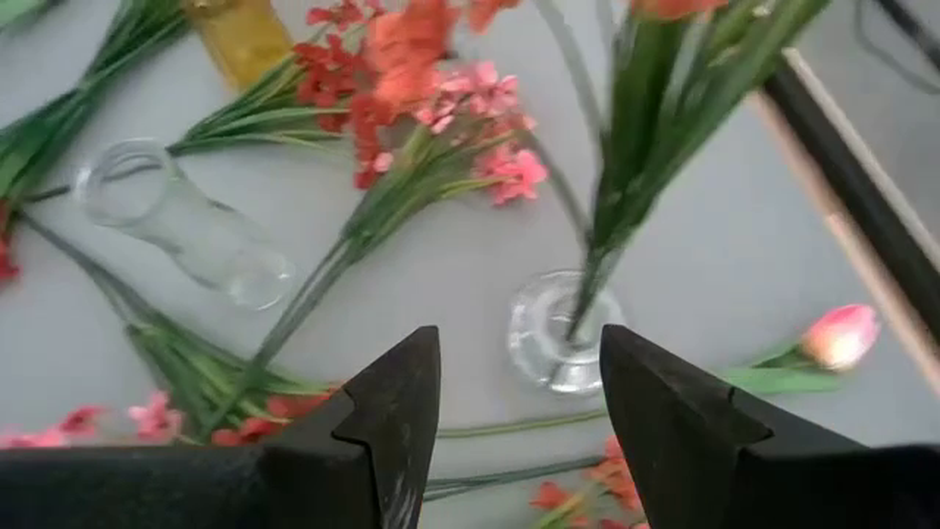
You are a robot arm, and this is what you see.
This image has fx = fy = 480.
Which is nearer to the camera, would you say: the pale pink tulip bud at pixel (840,337) or the yellow vase at pixel (246,38)? pale pink tulip bud
Before I go further, how long is the pale pink tulip bud at pixel (840,337)? (in cm) Digits only. 5
How much distance lies between the pale pink tulip bud at pixel (840,337) and the yellow vase at pixel (246,38), point to point? (in cm) Digits only. 47
